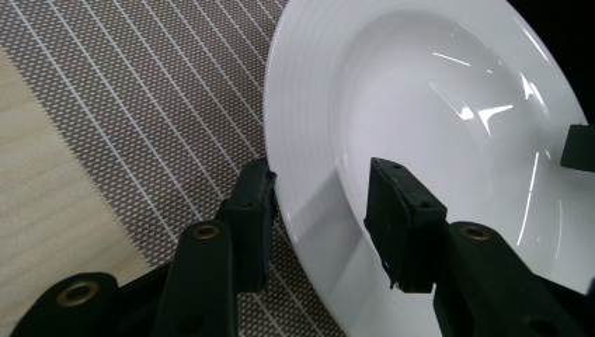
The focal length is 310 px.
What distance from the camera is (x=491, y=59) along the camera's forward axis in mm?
185

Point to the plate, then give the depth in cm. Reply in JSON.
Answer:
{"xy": [434, 106], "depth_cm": 18.0}

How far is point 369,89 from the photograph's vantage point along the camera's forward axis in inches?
6.33

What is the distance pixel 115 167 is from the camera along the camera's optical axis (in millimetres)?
123

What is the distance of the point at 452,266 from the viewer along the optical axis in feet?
0.208

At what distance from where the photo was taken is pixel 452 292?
0.064 meters

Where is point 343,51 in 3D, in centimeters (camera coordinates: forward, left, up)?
(13.1, -2.0, 5.1)

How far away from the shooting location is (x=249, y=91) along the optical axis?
0.161 m

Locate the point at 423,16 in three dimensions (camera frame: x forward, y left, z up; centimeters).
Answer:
(16.6, -6.9, 8.4)

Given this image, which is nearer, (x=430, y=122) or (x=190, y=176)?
(x=190, y=176)

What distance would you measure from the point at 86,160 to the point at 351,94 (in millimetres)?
117

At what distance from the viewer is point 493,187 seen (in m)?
0.182

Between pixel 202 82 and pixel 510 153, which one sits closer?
pixel 202 82

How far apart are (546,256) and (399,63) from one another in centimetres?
13.4

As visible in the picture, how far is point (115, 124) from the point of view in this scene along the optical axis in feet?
0.423

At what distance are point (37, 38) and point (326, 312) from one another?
172mm

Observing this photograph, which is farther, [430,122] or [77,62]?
[430,122]

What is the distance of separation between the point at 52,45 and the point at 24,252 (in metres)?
0.087
